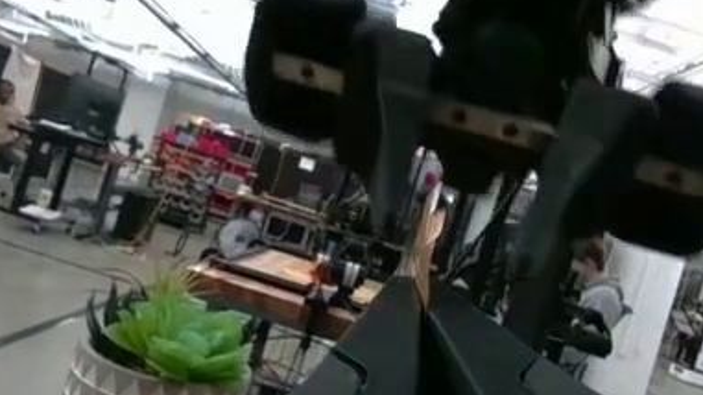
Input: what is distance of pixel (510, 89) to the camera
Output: Close to 22.4 cm.
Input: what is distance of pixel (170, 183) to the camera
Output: Close to 518.9 cm.
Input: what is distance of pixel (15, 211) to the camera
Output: Close to 521.1 cm.
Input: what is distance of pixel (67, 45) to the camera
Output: Close to 520.9 cm.
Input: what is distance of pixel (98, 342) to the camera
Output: Close to 42.6 cm.
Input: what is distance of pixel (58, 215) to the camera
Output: Close to 524.3 cm.
